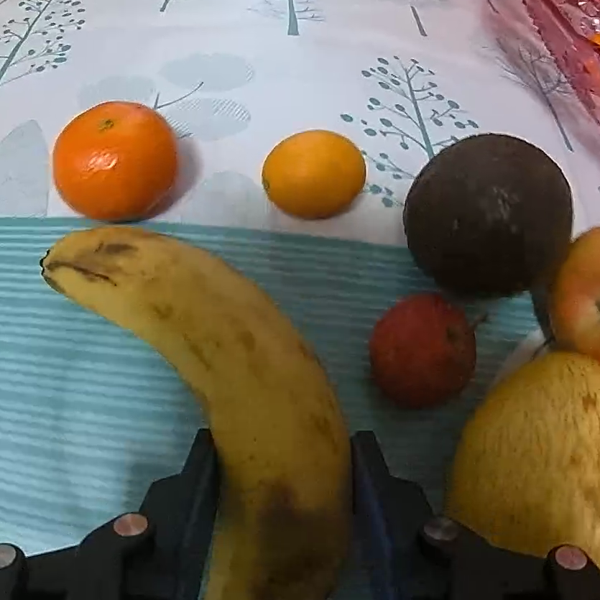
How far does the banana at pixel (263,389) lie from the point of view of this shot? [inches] 4.0 in.
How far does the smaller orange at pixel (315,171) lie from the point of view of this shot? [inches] 5.4 in.
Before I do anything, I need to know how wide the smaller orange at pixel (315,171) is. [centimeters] 3.2 cm.
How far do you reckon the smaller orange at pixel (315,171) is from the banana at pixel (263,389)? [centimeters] 7.6 cm.
